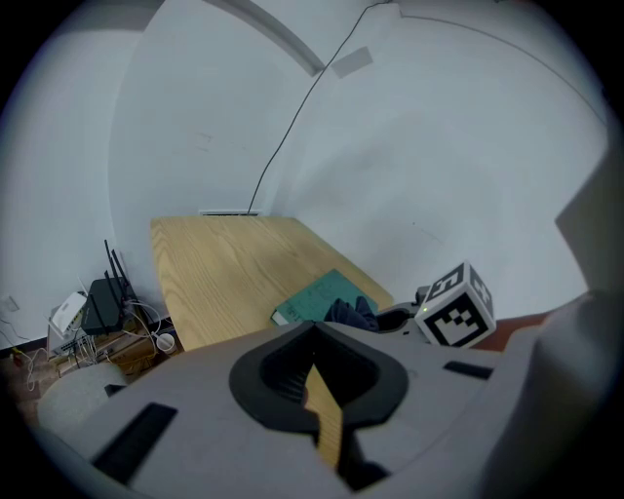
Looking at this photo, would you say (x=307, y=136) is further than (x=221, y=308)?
Yes

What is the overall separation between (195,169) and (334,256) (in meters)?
0.636

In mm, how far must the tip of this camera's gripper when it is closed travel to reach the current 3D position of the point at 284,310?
143

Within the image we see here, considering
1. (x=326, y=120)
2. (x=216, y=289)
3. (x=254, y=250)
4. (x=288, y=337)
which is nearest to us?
(x=288, y=337)

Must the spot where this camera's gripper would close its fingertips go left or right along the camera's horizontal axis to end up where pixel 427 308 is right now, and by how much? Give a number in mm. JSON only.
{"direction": "right", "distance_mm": 110}

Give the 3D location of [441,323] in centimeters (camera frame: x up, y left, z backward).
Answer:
(-7.3, -12.7, -10.8)

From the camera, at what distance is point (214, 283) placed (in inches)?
9.65

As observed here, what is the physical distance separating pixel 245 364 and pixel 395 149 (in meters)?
0.686

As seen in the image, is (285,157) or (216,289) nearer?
(216,289)

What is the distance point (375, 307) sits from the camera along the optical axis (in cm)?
37.0

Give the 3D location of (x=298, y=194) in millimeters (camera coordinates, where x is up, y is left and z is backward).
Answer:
(292, 70, -747)

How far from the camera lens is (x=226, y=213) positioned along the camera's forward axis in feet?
2.013

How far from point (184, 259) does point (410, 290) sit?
0.729m

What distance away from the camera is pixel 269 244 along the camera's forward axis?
0.447m

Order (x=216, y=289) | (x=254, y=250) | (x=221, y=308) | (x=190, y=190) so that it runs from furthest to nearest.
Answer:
(x=190, y=190) → (x=254, y=250) → (x=216, y=289) → (x=221, y=308)

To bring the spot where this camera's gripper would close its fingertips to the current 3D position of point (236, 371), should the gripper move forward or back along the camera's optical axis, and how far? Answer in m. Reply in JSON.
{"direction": "back", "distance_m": 0.065}

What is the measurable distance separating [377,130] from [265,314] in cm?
73.0

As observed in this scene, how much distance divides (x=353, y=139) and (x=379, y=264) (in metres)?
0.546

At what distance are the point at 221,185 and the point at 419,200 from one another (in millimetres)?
770

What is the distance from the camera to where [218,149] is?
1.407ft

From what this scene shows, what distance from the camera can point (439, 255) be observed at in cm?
44.1

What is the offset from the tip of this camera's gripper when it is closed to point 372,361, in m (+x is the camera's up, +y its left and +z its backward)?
(0.003, -0.019, 0.056)

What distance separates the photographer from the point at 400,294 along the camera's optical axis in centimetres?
54.7

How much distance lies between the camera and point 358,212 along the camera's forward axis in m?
0.593

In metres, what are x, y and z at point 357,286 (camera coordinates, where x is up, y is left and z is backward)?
(-0.127, -0.158, -0.492)

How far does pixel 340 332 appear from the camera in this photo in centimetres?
8.9

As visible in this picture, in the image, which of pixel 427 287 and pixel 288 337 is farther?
pixel 427 287
